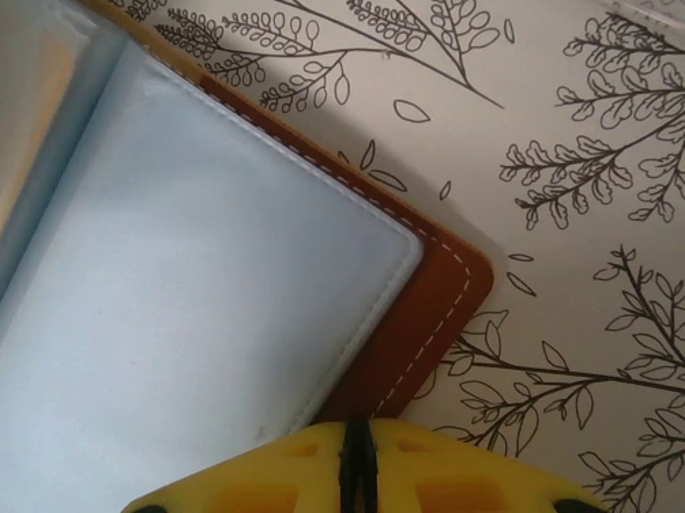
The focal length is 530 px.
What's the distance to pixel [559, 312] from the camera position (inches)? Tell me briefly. The distance between the lens and pixel [559, 312] is 3.4 inches.
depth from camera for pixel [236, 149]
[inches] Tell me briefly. In camera coordinates, pixel [236, 149] has a depth of 3.3 inches.
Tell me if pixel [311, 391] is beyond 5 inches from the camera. No.
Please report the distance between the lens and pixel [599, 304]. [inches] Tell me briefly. Pixel [599, 304] has a depth from the camera of 3.4 inches.
